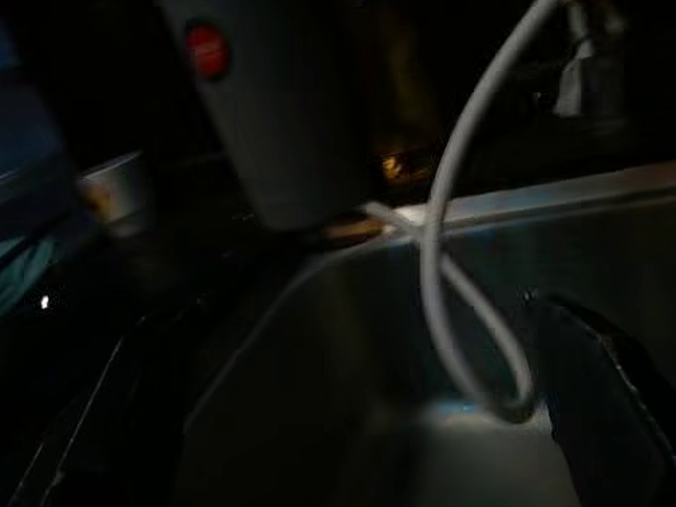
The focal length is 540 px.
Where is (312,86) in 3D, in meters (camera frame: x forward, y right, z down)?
(0.417, -0.020, -0.131)

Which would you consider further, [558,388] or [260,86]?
[260,86]

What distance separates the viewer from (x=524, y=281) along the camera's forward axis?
43.9cm

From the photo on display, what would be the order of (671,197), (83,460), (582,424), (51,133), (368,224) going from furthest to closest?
(51,133)
(368,224)
(671,197)
(582,424)
(83,460)

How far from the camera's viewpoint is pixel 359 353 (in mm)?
474

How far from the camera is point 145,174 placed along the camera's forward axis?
2.081 feet

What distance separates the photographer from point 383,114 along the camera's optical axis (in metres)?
0.453

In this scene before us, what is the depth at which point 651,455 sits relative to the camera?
0.071 m

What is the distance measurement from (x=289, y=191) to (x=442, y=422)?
0.250m

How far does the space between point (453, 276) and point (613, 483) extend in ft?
1.185

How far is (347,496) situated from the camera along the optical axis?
0.447 m

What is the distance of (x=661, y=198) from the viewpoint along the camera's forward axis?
1.261 ft

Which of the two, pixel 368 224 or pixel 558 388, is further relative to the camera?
pixel 368 224

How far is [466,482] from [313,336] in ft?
0.573

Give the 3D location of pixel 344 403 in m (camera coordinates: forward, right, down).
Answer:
(0.474, 0.006, 0.129)

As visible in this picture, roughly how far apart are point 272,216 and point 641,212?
284 millimetres

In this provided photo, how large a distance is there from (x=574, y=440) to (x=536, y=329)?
0.86 inches

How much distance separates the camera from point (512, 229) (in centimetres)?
42.6

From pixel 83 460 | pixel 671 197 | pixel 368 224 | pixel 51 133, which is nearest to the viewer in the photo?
pixel 83 460

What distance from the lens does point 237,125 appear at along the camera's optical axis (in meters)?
0.432

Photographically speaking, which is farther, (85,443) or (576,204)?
(576,204)

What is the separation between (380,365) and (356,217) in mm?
133

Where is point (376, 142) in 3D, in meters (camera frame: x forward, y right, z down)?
(0.470, 0.034, -0.097)
